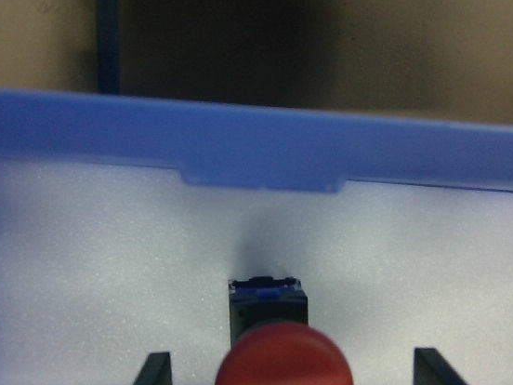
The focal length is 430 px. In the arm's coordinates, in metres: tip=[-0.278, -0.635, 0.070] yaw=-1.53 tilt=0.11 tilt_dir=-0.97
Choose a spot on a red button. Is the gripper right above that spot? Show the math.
Red button: pixel (284, 378)
Where the gripper would land: (290, 363)
Gap right in the image: about -0.006 m
Gap up in the image: about 0.007 m (measured parallel to the ground, though from here the point appears below the landing spot)
Image right, in the arm's axes = (cos(yaw), sin(yaw)) = (cos(-1.53), sin(-1.53)) = (0.041, -0.999)
Image up, in the arm's axes = (-sin(yaw), cos(yaw)) = (0.999, 0.041)
Move = gap right * image right + gap up * image up = -0.006 * (0.041, -0.999) + 0.007 * (0.999, 0.041) = (0.007, 0.006) m
Goal = tip + move = (-0.278, -0.635) + (0.007, 0.006) = (-0.271, -0.629) m
Distance to move = sqrt(0.007^2 + 0.006^2) = 0.009 m
Lined up (within 0.02 m)? 0.009 < 0.02, so yes
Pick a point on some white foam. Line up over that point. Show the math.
White foam: pixel (112, 260)
Where the gripper would land: (290, 363)
Gap right in the image: about -0.072 m
Gap up in the image: about 0.034 m
Image right, in the arm's axes = (cos(yaw), sin(yaw)) = (cos(-1.53), sin(-1.53)) = (0.041, -0.999)
Image up, in the arm's axes = (-sin(yaw), cos(yaw)) = (0.999, 0.041)
Move = gap right * image right + gap up * image up = -0.072 * (0.041, -0.999) + 0.034 * (0.999, 0.041) = (0.031, 0.073) m
Goal = tip + move = (-0.278, -0.635) + (0.031, 0.073) = (-0.247, -0.562) m
Distance to move = sqrt(0.031^2 + 0.073^2) = 0.079 m
Lined up before the move (within 0.02 m)? 0.079 >= 0.02, so no
